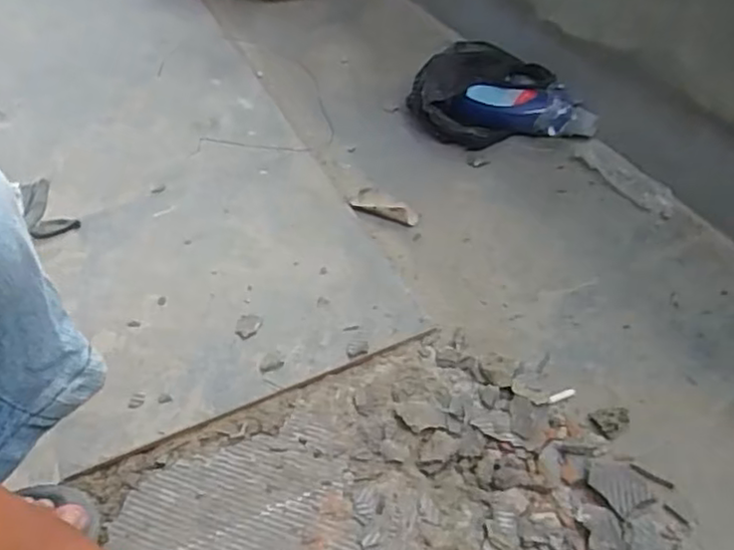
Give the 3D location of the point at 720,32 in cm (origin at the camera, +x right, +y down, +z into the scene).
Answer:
(40.6, -27.9, 77.2)

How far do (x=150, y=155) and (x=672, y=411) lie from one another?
772mm

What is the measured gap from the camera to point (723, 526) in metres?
0.596

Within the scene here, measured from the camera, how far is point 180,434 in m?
0.666

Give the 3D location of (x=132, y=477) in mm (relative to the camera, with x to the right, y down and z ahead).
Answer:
(-219, 189, 642)

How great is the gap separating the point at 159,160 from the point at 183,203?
11.6 cm

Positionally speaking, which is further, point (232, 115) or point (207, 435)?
point (232, 115)

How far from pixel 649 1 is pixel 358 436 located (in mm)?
649

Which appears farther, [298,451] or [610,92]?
[610,92]

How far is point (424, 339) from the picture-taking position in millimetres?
731

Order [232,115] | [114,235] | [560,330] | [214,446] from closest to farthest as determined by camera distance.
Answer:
[214,446]
[560,330]
[114,235]
[232,115]

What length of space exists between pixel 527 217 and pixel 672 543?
43.1cm

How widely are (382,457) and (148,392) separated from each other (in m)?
0.248

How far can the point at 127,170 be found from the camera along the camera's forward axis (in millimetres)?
984

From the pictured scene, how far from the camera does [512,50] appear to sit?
103.7cm

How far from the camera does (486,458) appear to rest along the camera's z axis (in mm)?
634

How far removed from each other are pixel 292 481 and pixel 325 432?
5.8cm

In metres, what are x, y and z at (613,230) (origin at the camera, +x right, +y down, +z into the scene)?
(0.311, -0.056, 0.858)

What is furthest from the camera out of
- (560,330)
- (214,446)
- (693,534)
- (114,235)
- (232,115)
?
(232,115)

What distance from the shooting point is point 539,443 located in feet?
2.099

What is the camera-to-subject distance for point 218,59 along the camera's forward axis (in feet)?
3.966

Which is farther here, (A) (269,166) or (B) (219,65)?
(B) (219,65)

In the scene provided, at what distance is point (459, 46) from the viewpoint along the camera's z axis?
1.061 m
